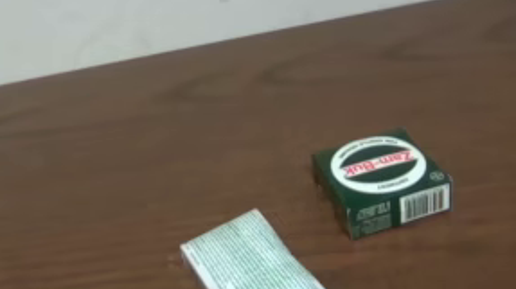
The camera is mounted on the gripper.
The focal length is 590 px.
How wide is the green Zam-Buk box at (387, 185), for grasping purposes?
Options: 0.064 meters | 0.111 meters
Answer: 0.064 meters
